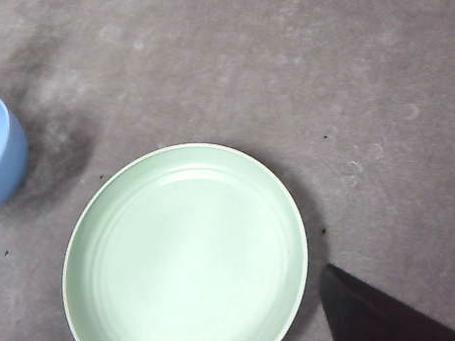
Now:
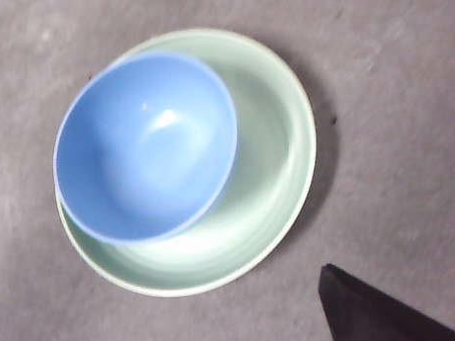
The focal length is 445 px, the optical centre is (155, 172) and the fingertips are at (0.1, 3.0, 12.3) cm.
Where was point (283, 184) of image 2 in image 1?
[277, 295]
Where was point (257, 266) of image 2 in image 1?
out of view
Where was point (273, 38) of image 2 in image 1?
[268, 152]
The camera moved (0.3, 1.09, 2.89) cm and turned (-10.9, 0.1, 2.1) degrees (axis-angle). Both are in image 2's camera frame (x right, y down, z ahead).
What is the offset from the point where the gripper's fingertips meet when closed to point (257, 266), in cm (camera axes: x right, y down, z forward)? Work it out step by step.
Same point in image 1: out of view, so can't triangulate
Estimated depth ≈ 29.8 cm
Right of the camera = (x − centre x) × depth / focal length = (257 − 155) × 29.8 / 445 = 6.8 cm
Down from the camera = (y − centre y) × depth / focal length = (266 − 172) × 29.8 / 445 = 6.3 cm
From the fingertips = (right, down, depth) − fingertips = (6.8, 6.3, 29.8) − (0.1, 3.0, 12.3) = (6.7, 3.3, 17.5) cm
Would closing now pinch that exact spot? no
